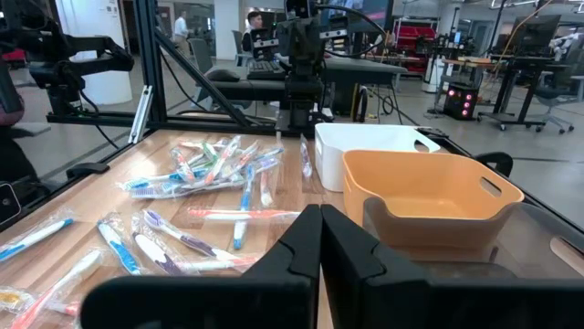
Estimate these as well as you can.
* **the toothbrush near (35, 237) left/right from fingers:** 31 centimeters left
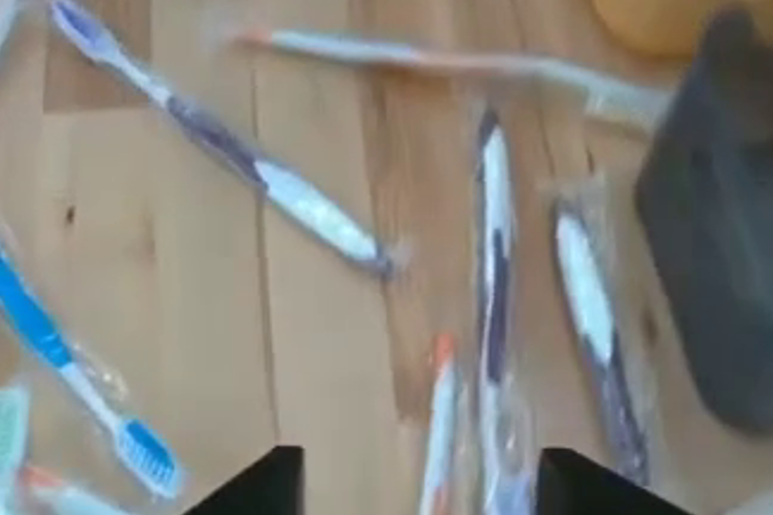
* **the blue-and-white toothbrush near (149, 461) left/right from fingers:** 8 centimeters left
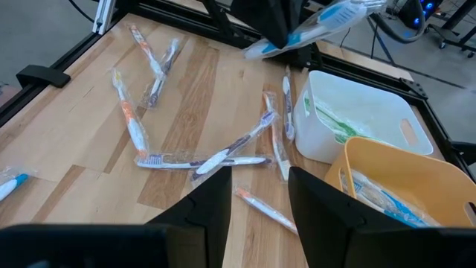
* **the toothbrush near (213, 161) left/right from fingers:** 4 centimeters left
